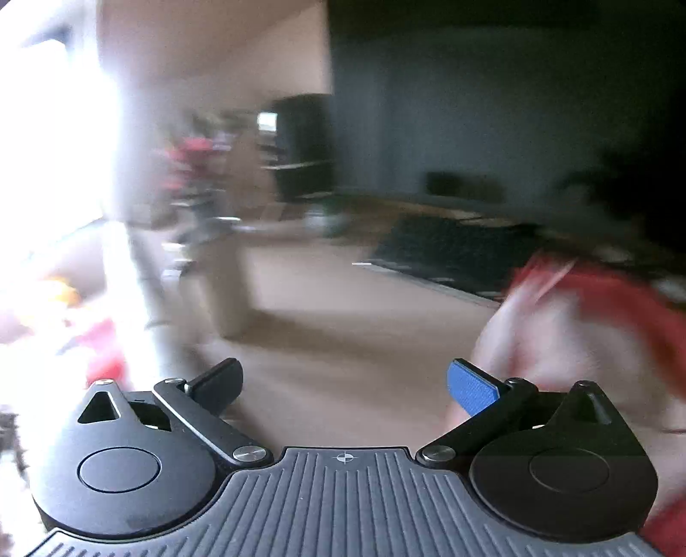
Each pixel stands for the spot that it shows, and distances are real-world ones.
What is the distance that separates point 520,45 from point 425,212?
30.8 centimetres

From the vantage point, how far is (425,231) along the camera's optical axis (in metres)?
0.480

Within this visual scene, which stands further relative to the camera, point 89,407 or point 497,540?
point 89,407

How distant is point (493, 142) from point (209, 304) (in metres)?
0.419

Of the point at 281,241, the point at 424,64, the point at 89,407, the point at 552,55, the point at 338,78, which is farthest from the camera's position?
the point at 281,241

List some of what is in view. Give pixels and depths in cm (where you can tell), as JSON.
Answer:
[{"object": "bright window", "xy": [52, 150]}, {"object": "desk", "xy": [326, 326], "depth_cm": 39.5}, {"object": "garment", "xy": [592, 326]}, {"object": "black keyboard", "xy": [446, 253], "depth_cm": 43.2}]

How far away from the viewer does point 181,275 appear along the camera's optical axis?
355mm

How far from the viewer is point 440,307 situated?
38.7 cm

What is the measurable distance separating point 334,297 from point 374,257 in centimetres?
9.5

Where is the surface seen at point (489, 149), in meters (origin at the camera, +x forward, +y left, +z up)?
(0.377, -0.201, 0.180)

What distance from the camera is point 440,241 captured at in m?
0.453

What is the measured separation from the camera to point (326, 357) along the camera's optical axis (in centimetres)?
34.8

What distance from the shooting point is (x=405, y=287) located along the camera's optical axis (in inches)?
17.26

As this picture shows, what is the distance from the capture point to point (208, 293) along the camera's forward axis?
0.368 m

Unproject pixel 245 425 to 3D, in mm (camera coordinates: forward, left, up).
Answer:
(279, 87, -132)

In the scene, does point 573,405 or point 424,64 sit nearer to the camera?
point 573,405

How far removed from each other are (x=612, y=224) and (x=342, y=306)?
372 millimetres

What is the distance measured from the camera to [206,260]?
355 millimetres
